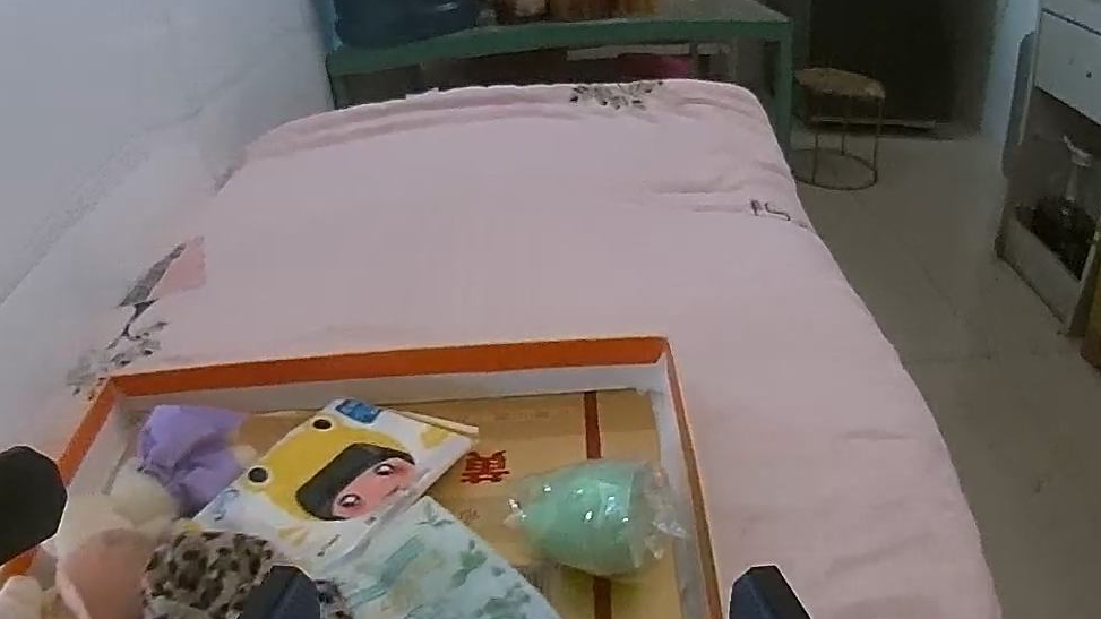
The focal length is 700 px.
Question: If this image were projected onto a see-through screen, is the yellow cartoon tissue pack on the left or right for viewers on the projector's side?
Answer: left

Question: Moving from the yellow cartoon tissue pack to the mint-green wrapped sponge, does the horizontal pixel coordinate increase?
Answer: yes

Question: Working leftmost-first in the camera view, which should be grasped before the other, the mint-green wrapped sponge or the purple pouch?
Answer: the purple pouch

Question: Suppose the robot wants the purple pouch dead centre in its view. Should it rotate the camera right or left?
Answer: left

